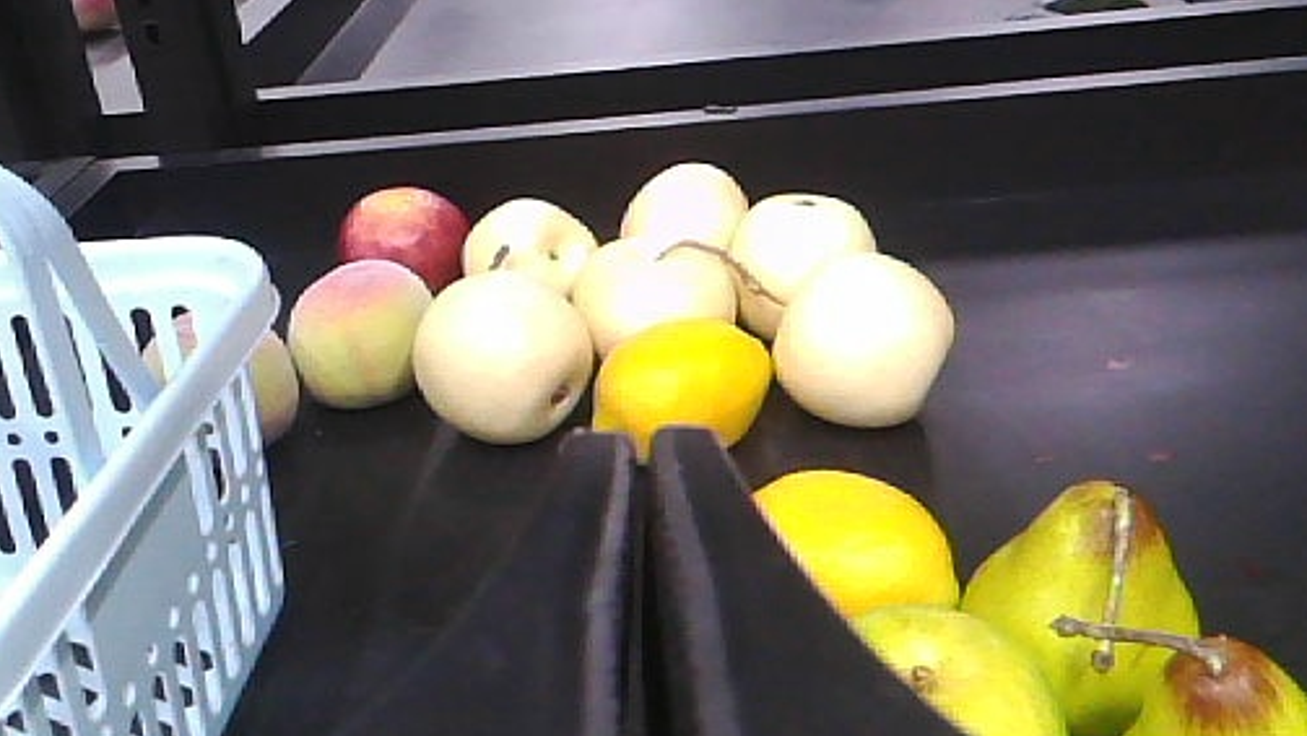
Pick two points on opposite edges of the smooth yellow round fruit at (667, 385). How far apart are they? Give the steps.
Actual span: about 8.1 cm
Edge pixels: (595, 392), (769, 377)
Apparent span = sqrt((769 - 595)^2 + (392 - 377)^2) = 175 px
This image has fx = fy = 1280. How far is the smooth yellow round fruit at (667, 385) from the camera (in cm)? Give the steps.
Depth = focal length * actual span / apparent span = 1280 * 8.1 / 175 = 59.2 cm
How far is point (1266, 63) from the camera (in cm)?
80.0
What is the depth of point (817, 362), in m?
0.59
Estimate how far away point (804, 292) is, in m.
0.61
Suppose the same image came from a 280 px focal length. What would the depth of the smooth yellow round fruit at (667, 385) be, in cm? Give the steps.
Depth = focal length * actual span / apparent span = 280 * 8.1 / 175 = 13.0 cm
